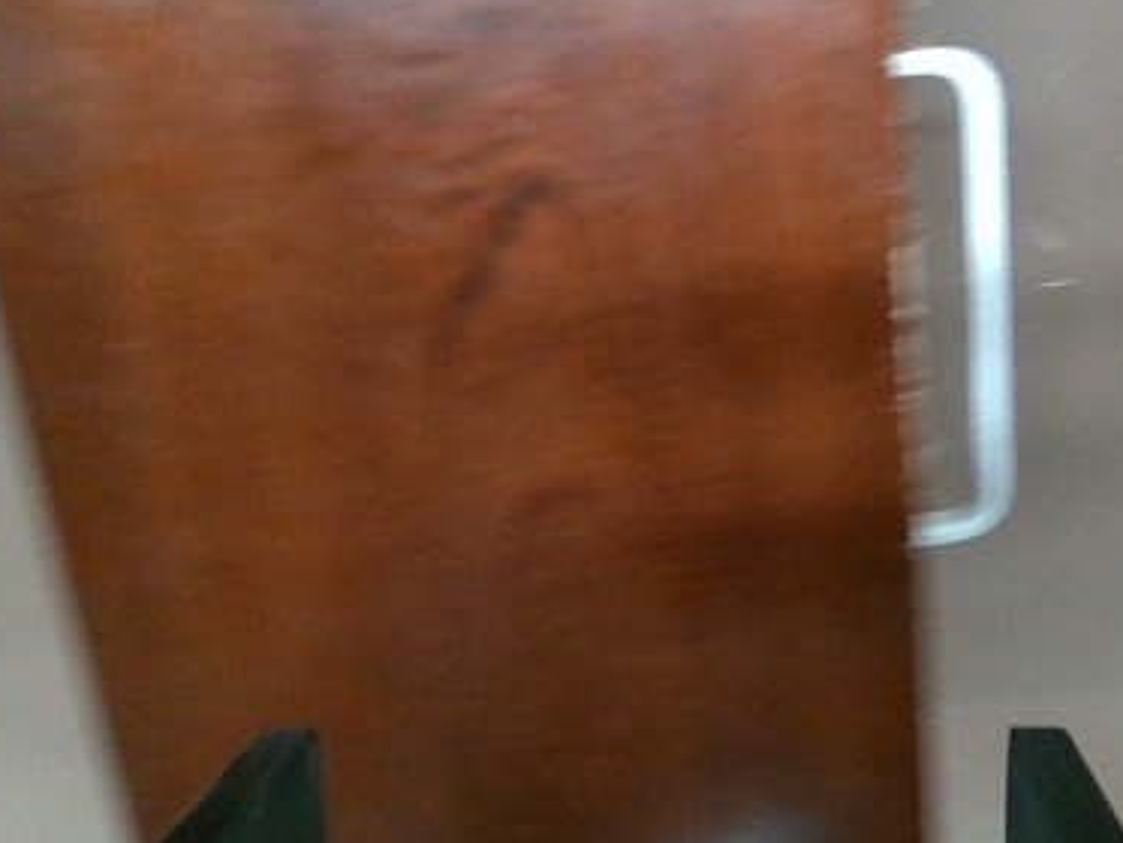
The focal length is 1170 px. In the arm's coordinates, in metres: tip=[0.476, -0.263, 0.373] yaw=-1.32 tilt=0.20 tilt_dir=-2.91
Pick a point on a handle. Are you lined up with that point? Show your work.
Handle: pixel (989, 290)
Going straight down, the gripper lands at: (702, 377)
Gap right in the image ≈ 0.123 m
Gap up in the image ≈ -0.031 m (measured parallel to the ground, though from here the point appears above the landing spot)
Image right, in the arm's axes = (cos(yaw), sin(yaw)) = (cos(-1.32), sin(-1.32)) = (0.248, -0.969)
Image up, in the arm's axes = (-sin(yaw), cos(yaw)) = (0.969, 0.248)
Move = gap right * image right + gap up * image up = 0.123 * (0.248, -0.969) + (-0.031) * (0.969, 0.248) = (0.000, -0.127) m
New position = tip + move = (0.476, -0.263) + (0.000, -0.127) = (0.476, -0.390) m
Length of the move = sqrt(0.000^2 + (-0.127)^2) = 0.127 m
Lined up (within 0.02 m)? 0.127 >= 0.02, so no
